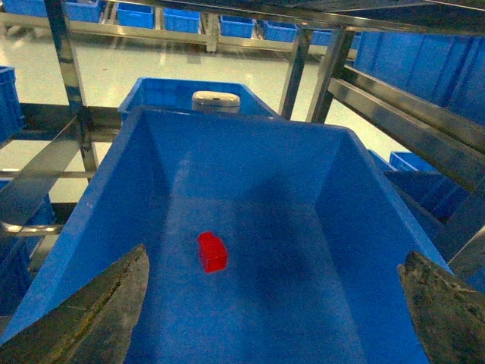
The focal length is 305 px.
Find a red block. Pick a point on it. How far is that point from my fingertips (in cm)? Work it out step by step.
Where the fingertips would meet: pixel (274, 257), depth: about 10.1 cm
Red block: pixel (213, 253), depth: about 44.6 cm
Ahead = object depth - fingertip depth = 44.6 - 10.1 = 34.5 cm
Right of the fingertips: about -6.0 cm
Down from the fingertips: about 7.2 cm
Total distance = sqrt(ahead^2 + right^2 + down^2) = sqrt(34.5^2 + (-6.0)^2 + 7.2^2) = 35.8 cm
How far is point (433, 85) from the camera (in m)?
0.767
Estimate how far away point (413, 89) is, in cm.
83.6
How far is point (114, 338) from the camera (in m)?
0.079
